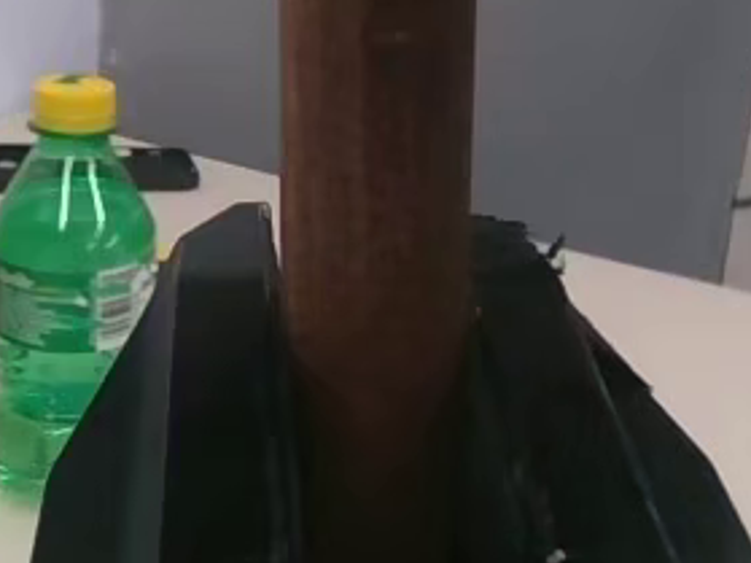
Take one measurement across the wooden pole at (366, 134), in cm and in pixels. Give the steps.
True size ≈ 1.2 cm
Endpoints: (283, 134), (469, 134)
Size in pixels = 469 - 283 = 186 px
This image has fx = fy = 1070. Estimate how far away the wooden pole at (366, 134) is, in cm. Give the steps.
Depth = focal length · true size / size in pixels = 1070 · 1.2 / 186 = 6.9 cm
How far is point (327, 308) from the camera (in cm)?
6.8
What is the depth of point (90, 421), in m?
0.07
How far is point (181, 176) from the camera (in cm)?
75.4
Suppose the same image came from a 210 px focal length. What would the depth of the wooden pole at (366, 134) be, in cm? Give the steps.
Depth = focal length · true size / size in pixels = 210 · 1.2 / 186 = 1.4 cm
